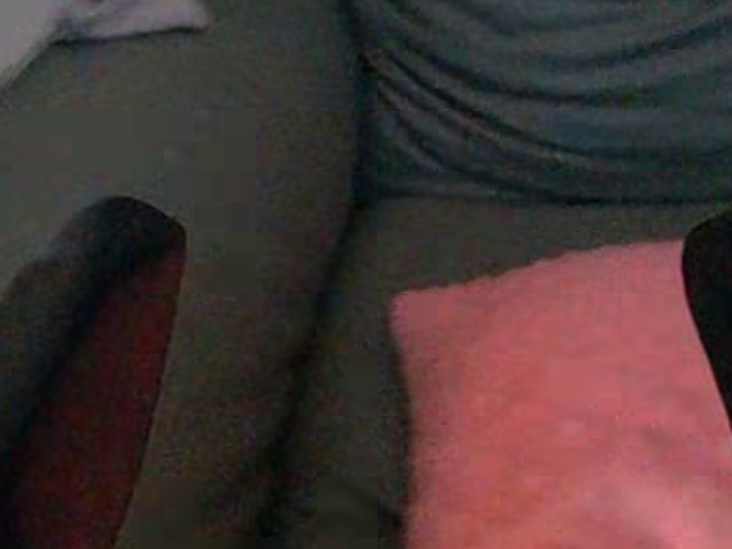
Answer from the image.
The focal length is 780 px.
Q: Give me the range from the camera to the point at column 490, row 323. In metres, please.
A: 0.288
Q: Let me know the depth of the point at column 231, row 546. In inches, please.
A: 11.0
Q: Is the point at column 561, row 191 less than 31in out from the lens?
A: yes
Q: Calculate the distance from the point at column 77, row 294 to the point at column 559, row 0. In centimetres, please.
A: 42.8
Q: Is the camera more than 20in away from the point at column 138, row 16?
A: no
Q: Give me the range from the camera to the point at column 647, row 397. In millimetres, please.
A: 241
